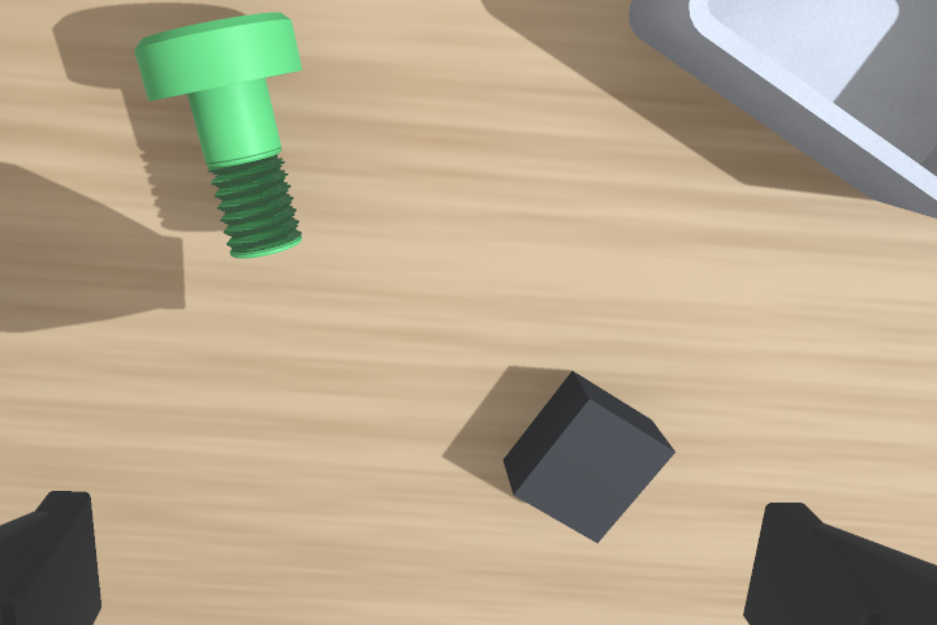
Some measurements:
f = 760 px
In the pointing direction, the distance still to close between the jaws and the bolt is 89 mm.
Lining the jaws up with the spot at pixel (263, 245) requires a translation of 36 mm to the left and 26 mm up.
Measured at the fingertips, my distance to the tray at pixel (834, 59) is 175 mm.
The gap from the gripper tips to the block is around 117 mm.
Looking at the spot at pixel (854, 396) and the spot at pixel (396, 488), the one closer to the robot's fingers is the spot at pixel (396, 488).
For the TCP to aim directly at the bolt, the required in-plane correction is 41 mm to the left and 57 mm up.
